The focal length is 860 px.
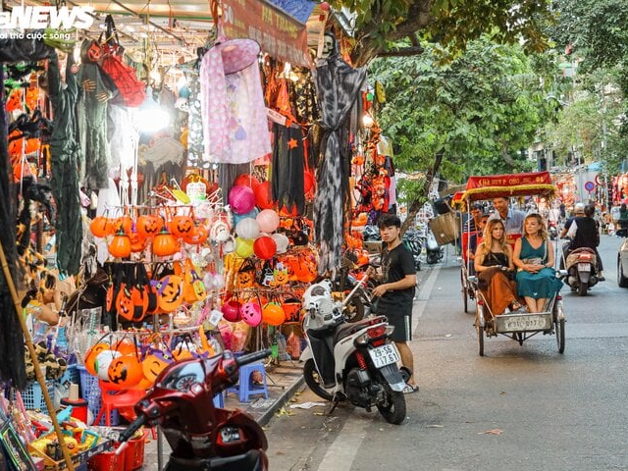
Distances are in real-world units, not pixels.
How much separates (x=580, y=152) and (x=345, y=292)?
42572 mm

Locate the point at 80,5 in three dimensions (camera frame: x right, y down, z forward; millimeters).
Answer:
(-2100, -2074, 7742)

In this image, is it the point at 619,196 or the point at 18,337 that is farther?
the point at 619,196

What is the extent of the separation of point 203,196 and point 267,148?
3.31 ft

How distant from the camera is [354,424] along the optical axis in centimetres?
810

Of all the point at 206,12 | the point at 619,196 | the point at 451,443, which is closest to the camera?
the point at 451,443

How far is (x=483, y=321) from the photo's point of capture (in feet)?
37.1

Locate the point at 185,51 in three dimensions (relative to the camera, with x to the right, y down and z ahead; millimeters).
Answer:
(-1468, -2109, 9864)

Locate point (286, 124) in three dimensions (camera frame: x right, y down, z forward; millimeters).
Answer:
(-303, -1206, 9333)

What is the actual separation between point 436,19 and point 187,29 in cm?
462

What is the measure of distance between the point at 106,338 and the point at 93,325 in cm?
121

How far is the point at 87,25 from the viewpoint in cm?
627

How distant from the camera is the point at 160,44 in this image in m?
9.75

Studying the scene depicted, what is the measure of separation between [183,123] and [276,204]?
1.63 m

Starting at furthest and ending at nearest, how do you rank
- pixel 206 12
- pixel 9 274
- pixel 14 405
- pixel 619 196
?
pixel 619 196 → pixel 206 12 → pixel 14 405 → pixel 9 274

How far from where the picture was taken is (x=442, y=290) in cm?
2125

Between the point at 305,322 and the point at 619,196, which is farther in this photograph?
the point at 619,196

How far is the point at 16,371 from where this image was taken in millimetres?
4475

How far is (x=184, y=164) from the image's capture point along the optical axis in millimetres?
8172

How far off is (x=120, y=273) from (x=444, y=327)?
9.13 metres

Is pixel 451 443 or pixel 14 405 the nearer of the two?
pixel 14 405

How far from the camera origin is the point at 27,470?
5.00 meters

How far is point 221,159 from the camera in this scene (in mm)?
7240
